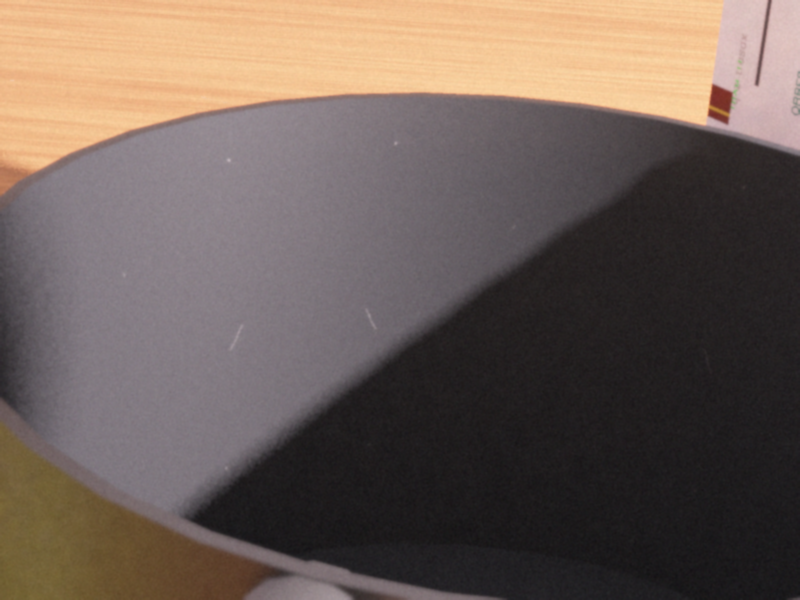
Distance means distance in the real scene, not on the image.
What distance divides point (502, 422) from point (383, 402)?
0.092ft

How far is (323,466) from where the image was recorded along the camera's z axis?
0.48 m

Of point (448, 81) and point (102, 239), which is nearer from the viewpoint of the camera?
point (102, 239)

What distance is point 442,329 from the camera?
0.47m

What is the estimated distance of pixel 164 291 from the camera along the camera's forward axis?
434 millimetres

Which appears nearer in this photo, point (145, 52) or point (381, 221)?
point (381, 221)

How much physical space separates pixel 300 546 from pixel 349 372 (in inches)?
1.77

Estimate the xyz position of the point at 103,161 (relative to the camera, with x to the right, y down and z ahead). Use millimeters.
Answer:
(-58, -27, 408)

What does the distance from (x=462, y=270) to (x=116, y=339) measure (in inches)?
3.25

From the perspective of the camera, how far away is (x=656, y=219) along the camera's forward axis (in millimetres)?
453

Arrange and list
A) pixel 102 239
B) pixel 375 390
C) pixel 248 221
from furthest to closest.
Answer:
pixel 375 390 → pixel 248 221 → pixel 102 239

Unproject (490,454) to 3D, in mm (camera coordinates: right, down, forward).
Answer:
(21, 36, 483)

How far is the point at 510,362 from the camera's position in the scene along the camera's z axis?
0.47 meters

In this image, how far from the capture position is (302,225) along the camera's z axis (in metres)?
0.45

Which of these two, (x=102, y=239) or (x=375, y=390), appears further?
(x=375, y=390)

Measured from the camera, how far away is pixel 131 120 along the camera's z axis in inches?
29.13

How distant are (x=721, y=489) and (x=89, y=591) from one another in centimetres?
20.4

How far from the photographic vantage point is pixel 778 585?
46.3 centimetres

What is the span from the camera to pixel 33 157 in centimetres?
70.2

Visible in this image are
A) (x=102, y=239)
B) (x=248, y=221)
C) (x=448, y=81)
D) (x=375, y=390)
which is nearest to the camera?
(x=102, y=239)

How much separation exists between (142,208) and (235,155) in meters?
0.03

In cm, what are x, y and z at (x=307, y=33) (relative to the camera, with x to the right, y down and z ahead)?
(-3.7, -10.8, 84.2)

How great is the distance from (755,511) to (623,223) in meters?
0.07
